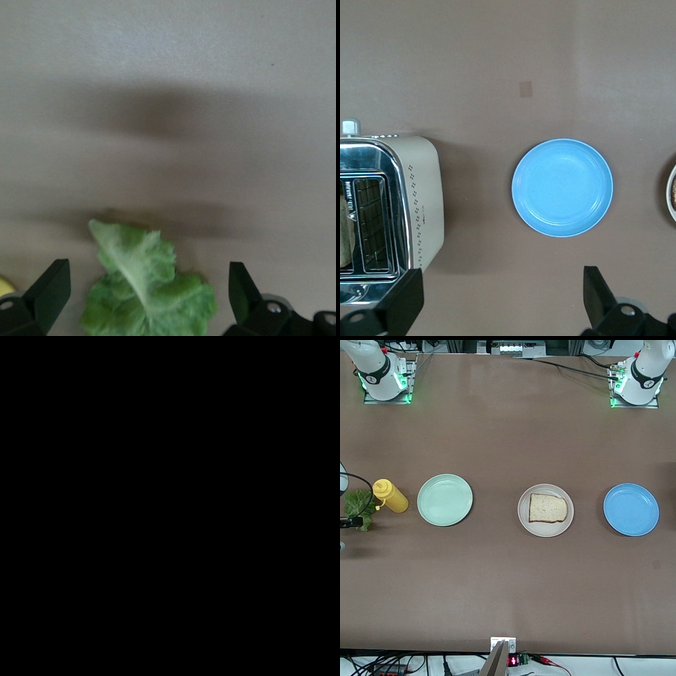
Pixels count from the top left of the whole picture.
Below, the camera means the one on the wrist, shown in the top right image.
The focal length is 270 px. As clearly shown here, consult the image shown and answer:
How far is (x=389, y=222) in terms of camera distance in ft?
1.278

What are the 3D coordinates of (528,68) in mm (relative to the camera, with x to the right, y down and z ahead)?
(40, -189, 518)

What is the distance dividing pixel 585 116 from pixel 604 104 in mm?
41

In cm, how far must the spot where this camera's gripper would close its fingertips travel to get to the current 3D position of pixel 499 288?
47.0

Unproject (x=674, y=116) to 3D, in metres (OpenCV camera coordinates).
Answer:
(0.327, -0.101, 0.515)

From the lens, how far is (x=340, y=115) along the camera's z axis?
1.813 ft

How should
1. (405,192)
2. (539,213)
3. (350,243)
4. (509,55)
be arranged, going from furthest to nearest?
1. (539,213)
2. (509,55)
3. (350,243)
4. (405,192)

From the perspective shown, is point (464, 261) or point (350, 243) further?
point (464, 261)

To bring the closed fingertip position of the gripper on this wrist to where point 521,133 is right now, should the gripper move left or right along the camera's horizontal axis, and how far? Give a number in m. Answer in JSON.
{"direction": "right", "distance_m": 0.029}

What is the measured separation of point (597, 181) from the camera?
0.531 meters

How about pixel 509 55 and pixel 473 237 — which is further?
pixel 473 237

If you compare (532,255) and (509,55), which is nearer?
(509,55)

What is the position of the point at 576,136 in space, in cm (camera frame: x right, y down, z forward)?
(13.7, -6.2, 53.2)

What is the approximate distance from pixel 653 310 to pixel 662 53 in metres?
0.540

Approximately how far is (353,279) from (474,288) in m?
0.262

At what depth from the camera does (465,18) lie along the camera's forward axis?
512 mm

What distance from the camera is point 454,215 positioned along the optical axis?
57.0 centimetres

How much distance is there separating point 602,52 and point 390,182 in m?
0.434

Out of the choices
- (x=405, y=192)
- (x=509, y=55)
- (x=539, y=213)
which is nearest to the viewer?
(x=405, y=192)

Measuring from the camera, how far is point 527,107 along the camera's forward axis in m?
0.529

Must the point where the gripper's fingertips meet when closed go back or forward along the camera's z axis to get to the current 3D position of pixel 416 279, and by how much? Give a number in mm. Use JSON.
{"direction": "back", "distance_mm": 22}

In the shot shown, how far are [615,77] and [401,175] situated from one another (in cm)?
41.9

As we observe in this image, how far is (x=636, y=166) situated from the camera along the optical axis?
53.3cm

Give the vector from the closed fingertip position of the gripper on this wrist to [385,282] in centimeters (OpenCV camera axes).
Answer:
(-17.7, 10.4, 23.8)

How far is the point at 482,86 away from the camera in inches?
20.79

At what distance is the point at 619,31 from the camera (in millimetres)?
499

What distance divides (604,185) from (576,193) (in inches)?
2.20
